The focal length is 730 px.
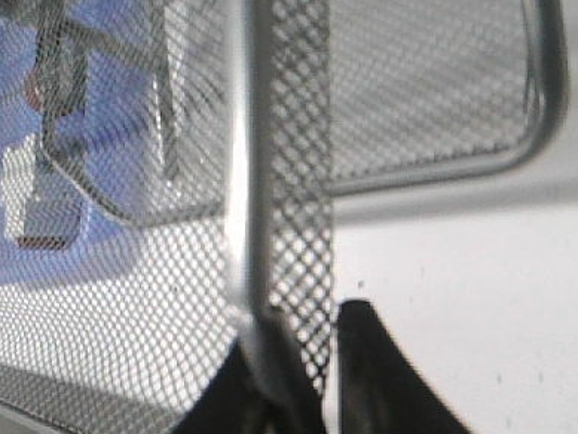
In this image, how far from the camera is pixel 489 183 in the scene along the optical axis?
0.205m

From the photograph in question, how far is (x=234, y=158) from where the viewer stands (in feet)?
0.271

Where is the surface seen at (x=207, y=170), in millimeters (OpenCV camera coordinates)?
(-29, -16, 256)

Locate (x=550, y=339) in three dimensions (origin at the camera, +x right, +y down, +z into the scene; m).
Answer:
(0.067, 0.031, 0.189)

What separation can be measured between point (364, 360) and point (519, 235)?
0.118 meters

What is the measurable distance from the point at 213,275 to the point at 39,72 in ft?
0.399

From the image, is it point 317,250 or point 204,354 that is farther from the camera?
point 204,354

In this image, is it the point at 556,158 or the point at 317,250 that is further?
the point at 556,158

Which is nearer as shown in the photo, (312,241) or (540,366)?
(312,241)

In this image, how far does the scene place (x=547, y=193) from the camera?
190 millimetres

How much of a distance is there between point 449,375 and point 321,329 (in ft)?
0.410

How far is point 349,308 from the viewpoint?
11.0 cm

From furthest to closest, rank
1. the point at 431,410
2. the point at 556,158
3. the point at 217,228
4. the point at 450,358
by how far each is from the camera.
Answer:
the point at 217,228, the point at 450,358, the point at 556,158, the point at 431,410

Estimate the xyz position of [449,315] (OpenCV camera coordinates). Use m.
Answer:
(0.047, 0.029, 0.216)

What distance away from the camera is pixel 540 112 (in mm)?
134

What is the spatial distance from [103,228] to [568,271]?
178 mm

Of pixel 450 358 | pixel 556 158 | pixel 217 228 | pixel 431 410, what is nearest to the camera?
pixel 431 410

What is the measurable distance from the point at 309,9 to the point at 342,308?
0.142ft

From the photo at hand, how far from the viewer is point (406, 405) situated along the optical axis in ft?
0.275

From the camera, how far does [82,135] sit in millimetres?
293

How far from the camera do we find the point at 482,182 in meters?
0.207

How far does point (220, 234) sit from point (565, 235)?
105mm

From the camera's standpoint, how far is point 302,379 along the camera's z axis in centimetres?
8.5
